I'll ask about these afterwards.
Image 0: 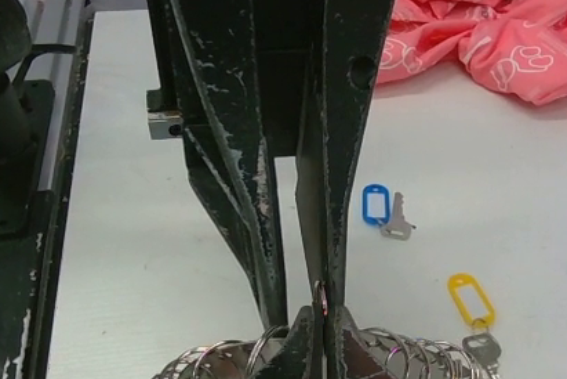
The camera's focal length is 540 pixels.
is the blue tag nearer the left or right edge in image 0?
right
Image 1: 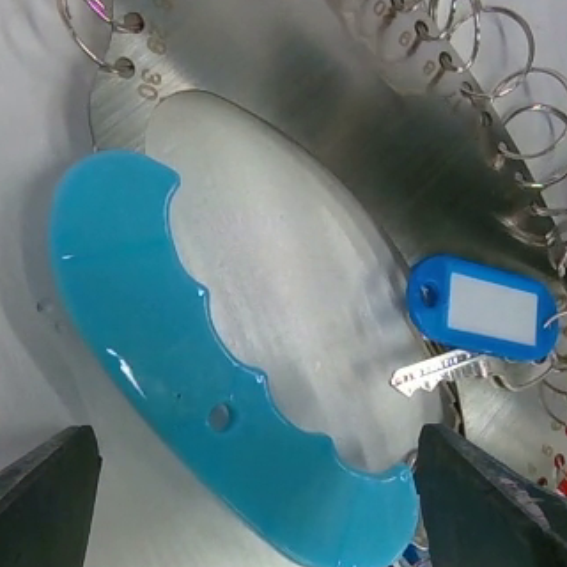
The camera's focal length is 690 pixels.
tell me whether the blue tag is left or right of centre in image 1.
right
